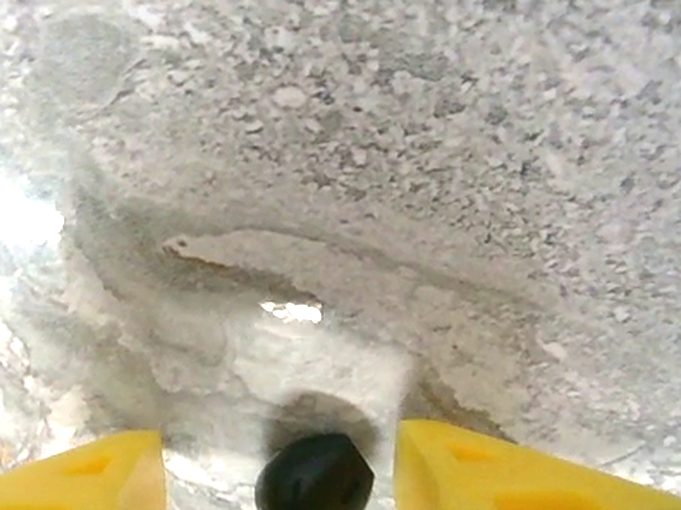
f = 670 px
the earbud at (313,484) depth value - 9 centimeters.
